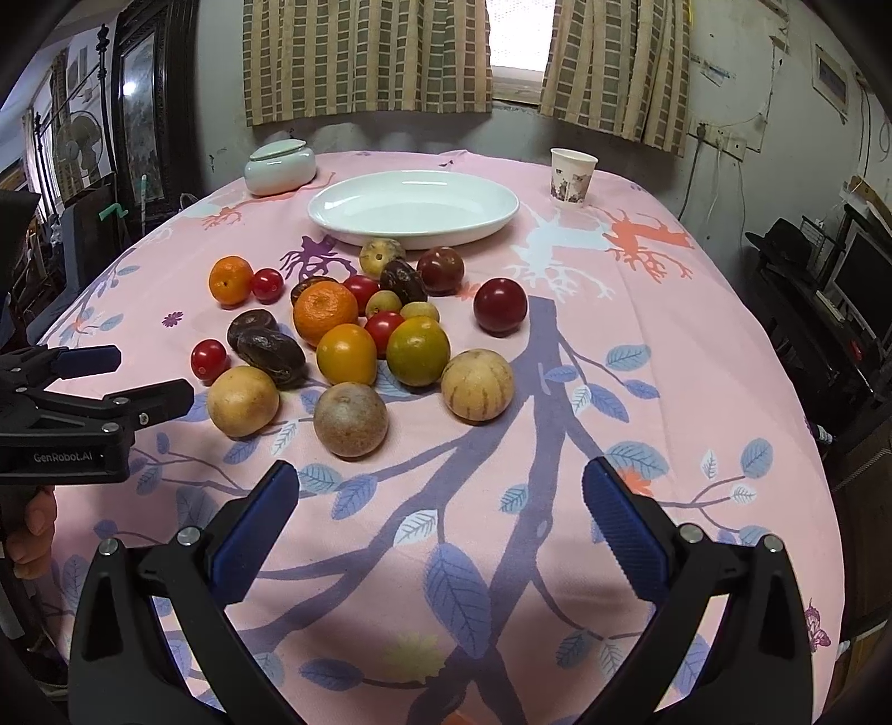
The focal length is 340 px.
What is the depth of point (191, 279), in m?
0.31
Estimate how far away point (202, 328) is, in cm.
25.3
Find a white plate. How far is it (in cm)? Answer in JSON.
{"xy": [425, 209], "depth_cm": 41.2}
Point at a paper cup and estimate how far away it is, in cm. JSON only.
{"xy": [571, 167], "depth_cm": 40.6}
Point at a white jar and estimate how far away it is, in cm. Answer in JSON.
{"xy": [280, 167], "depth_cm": 47.0}
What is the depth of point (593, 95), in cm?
67.0
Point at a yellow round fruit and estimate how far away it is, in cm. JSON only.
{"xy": [345, 351], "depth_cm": 19.5}
